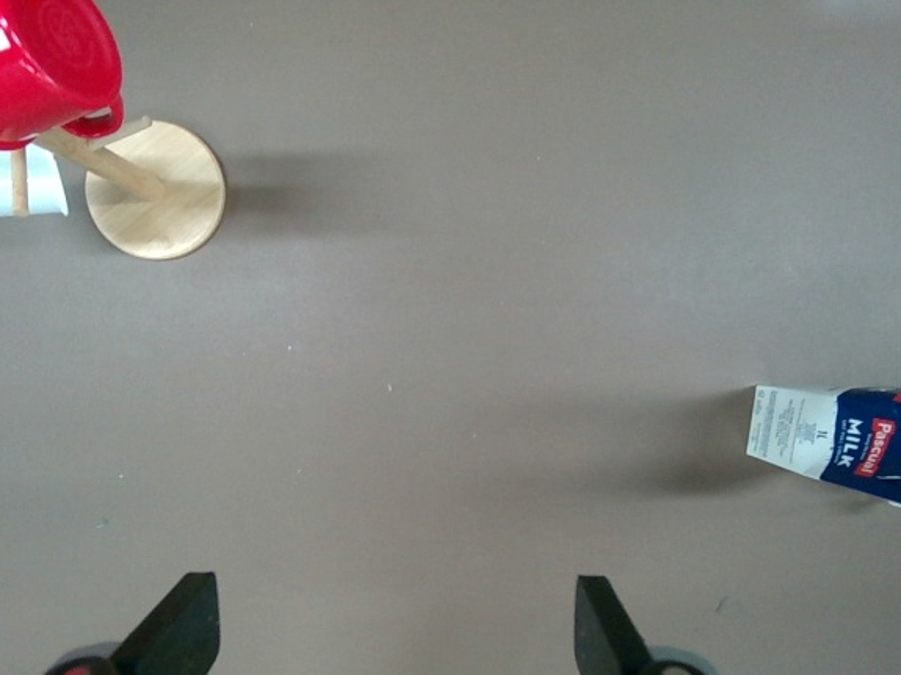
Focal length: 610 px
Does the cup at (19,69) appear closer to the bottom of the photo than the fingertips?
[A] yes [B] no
B
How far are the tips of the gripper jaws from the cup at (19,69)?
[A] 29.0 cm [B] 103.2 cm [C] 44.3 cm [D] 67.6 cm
A
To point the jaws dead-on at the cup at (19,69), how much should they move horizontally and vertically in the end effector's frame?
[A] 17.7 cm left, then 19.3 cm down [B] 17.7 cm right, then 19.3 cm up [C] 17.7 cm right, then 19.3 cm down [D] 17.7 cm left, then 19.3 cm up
D
